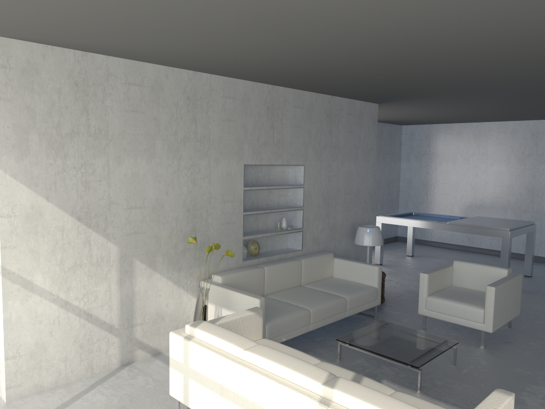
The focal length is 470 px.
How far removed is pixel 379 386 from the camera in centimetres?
287

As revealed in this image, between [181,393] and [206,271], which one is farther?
[206,271]

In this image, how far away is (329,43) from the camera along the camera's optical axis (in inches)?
123

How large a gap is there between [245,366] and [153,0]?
197 cm

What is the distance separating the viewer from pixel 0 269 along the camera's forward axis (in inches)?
127

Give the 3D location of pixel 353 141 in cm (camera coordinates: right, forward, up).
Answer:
(103, 602, 80)

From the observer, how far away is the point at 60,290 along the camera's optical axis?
11.5 ft

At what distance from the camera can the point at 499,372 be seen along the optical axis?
3936 mm

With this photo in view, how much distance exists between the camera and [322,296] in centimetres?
469

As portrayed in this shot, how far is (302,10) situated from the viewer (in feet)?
7.99

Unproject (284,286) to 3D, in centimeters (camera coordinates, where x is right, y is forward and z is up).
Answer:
(13, 494, -86)

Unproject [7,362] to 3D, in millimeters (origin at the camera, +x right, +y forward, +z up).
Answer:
(-1851, 3292, -1101)

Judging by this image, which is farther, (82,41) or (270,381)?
(82,41)

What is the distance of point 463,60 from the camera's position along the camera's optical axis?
357cm

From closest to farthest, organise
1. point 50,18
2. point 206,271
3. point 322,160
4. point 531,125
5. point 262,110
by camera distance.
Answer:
point 50,18
point 206,271
point 262,110
point 322,160
point 531,125

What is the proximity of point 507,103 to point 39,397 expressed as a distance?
598 centimetres

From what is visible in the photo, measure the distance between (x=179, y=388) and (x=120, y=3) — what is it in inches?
91.0

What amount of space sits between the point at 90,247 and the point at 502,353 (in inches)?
147

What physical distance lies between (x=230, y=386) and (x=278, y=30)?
210 cm

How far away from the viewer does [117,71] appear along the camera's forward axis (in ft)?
12.1

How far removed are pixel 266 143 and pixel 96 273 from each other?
7.05 feet

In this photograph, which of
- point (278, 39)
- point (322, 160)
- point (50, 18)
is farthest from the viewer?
point (322, 160)

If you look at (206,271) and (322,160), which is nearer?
(206,271)
